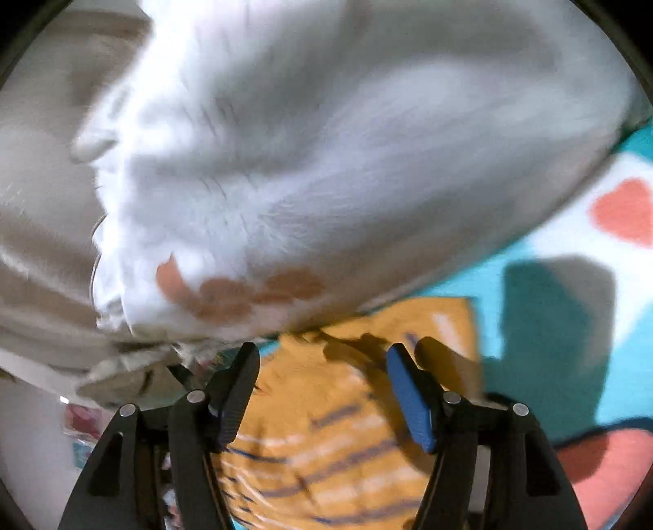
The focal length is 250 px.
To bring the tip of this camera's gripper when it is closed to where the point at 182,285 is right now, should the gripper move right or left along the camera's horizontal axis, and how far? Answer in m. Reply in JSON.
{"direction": "left", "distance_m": 0.067}

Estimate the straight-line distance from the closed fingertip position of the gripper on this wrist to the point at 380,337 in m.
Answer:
0.068

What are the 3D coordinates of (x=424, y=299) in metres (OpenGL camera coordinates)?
(0.070, -0.013, -0.161)

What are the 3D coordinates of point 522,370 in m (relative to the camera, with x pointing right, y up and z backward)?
(0.118, -0.053, -0.105)

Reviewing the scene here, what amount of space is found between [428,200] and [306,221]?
0.043 meters

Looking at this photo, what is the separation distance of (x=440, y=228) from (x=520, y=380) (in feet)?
0.349

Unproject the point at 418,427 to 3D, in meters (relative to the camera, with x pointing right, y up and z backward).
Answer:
(0.034, -0.052, -0.073)

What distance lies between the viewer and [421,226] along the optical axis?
0.295 feet

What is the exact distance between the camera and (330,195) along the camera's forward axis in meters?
0.070

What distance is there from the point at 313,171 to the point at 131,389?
42.4 centimetres

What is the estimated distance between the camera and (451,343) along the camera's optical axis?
0.141 meters

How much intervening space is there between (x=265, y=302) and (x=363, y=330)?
9.1cm

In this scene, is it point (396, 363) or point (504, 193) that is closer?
point (504, 193)

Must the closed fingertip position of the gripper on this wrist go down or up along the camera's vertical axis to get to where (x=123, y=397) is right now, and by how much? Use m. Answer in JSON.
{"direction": "down", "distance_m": 0.154}

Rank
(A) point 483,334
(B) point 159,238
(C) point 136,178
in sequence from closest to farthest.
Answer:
(C) point 136,178
(B) point 159,238
(A) point 483,334

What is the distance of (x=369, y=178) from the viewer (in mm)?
66

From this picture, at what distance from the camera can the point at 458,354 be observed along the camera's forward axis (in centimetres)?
13.6

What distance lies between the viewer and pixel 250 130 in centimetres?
5.2

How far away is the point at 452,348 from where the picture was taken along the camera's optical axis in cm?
14.0

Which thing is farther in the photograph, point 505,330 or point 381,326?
point 381,326

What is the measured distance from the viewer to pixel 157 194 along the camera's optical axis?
0.068 metres

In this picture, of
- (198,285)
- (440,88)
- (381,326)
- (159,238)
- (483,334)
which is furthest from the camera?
(381,326)

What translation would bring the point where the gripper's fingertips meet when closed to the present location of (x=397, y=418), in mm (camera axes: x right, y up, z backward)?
(50, -58, -18)

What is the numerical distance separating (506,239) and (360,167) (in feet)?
0.363

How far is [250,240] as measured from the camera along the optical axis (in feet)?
0.275

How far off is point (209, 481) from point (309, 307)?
0.400ft

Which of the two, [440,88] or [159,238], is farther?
[159,238]
